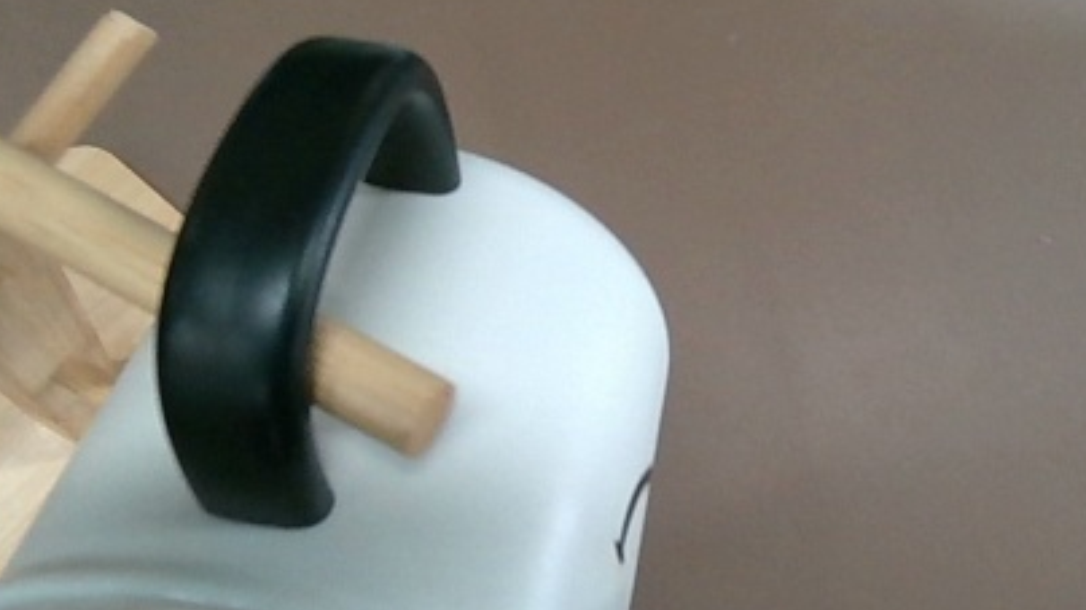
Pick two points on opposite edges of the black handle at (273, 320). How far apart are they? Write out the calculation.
Actual size ≈ 6.1 cm
Opposite edges: (201, 504), (382, 46)
Size in pixels = √((382 − 201)² + (504 − 46)²) = 492 px
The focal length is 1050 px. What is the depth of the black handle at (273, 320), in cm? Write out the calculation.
Distance = focal length × actual size / size in pixels = 1050 × 6.1 / 492 = 13.0 cm
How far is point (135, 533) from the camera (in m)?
0.13
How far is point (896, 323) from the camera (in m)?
0.55
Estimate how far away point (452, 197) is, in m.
0.17
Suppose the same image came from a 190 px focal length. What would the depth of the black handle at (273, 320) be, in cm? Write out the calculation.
Distance = focal length × actual size / size in pixels = 190 × 6.1 / 492 = 2.4 cm
